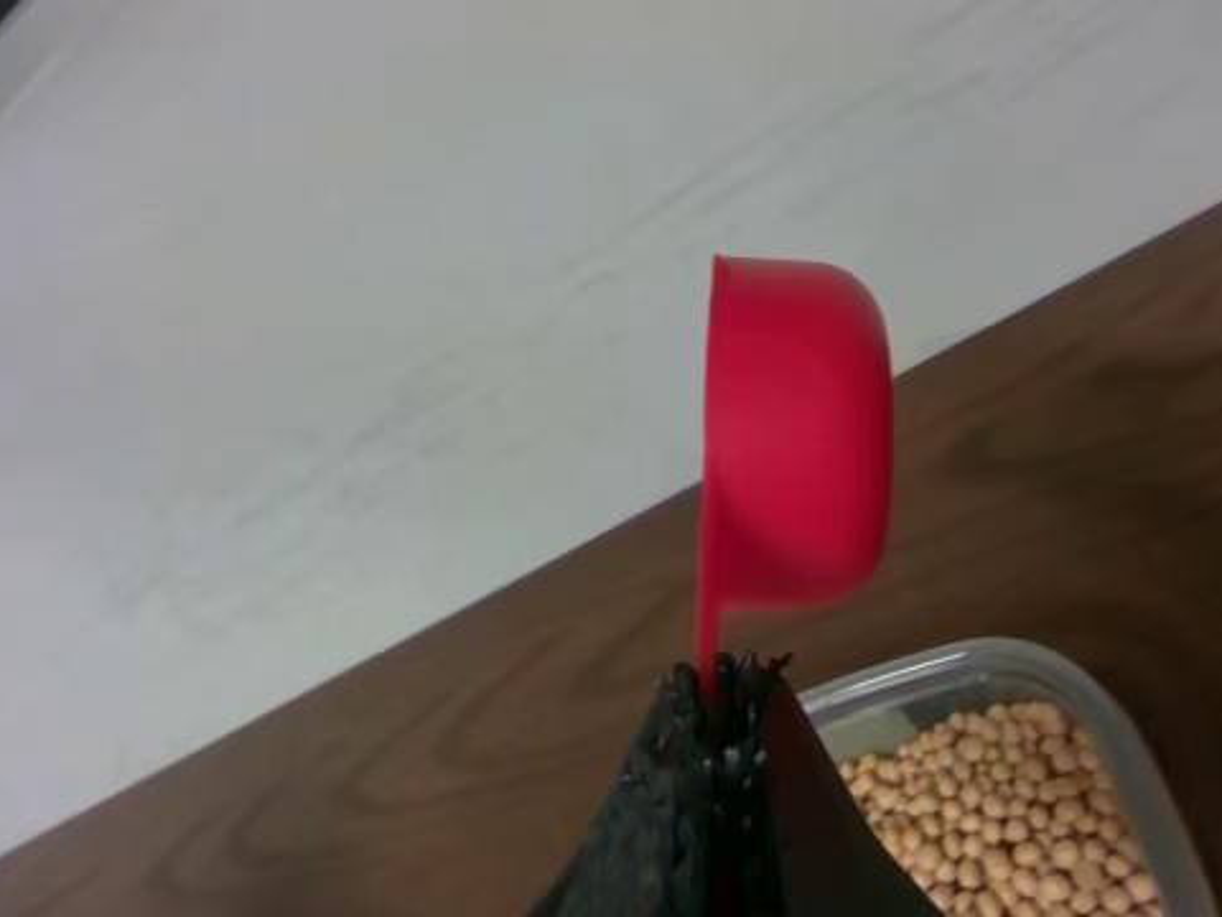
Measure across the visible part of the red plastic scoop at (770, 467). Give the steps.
True size ≈ 2.2 cm
Opposite edges: (705, 465), (889, 472)
Size in pixels = sqrt((889 - 705)^2 + (472 - 465)^2) = 184 px
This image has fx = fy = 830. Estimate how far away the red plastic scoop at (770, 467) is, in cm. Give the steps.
Depth = focal length * true size / size in pixels = 830 * 2.2 / 184 = 9.9 cm
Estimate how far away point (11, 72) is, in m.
0.349
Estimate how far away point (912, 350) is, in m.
0.459
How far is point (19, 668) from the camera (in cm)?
59.5
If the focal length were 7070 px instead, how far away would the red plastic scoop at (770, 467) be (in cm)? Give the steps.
Depth = focal length * true size / size in pixels = 7070 * 2.2 / 184 = 84.5 cm
